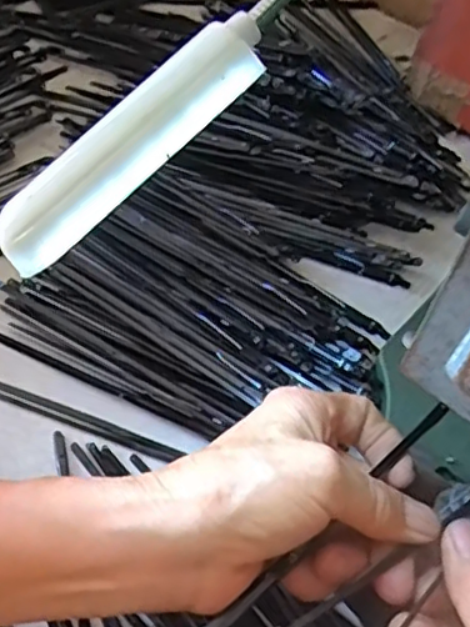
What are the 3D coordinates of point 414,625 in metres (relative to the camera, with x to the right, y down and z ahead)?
(0.061, 0.106, 0.251)

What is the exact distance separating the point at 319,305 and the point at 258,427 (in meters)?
0.136

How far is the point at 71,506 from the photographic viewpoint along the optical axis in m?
0.237

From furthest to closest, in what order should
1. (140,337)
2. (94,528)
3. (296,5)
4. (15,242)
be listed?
(296,5) → (140,337) → (94,528) → (15,242)

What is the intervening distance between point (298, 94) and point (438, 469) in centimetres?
26.8

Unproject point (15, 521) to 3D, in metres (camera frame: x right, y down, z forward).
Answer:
(-0.073, 0.069, 0.235)

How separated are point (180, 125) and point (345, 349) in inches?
8.56

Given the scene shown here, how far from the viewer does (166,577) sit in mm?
236

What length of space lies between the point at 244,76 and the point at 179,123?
0.070ft

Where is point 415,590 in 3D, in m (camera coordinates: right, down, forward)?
(0.063, 0.098, 0.260)

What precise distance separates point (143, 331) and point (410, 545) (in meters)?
0.172

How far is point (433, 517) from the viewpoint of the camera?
272 millimetres

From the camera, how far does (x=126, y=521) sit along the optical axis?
0.763 feet

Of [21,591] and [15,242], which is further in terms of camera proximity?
[21,591]

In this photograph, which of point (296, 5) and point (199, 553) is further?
point (296, 5)

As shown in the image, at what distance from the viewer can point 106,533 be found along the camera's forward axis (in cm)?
23.2

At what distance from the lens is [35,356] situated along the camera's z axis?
37.2 centimetres

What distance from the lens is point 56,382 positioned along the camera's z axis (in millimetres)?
365

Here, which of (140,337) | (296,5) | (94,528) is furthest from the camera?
(296,5)

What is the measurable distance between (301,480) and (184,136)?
0.399ft

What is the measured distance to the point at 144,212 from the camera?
42.5 centimetres

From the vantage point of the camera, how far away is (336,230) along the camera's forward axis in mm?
436
